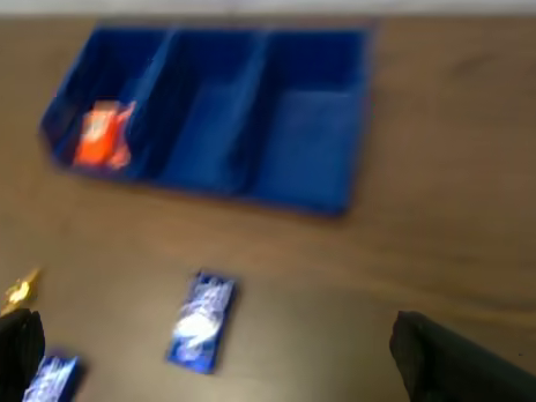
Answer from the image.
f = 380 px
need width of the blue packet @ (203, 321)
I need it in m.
0.040
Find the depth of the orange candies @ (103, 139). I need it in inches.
16.2
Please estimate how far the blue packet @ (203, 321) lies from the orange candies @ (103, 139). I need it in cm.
22.6
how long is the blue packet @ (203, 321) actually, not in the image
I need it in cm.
7.8
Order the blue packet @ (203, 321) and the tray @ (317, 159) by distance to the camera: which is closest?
blue packet
